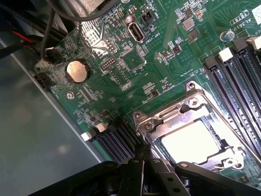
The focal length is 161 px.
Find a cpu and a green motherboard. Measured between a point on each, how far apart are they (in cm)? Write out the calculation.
Cpu: at (189, 140), depth ≈ 14.7 cm
Green motherboard: at (155, 73), depth ≈ 13.9 cm
Gap across the image ≈ 6.9 cm
Depth gap = 14.7 - 13.9 = 0.8 cm
Straight-line distance = sqrt(gap across the image^2 + depth gap^2) = sqrt(6.9^2 + 0.8^2) = 6.9 cm
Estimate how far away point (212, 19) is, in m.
0.12
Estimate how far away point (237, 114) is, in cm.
13.6
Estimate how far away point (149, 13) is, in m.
0.12
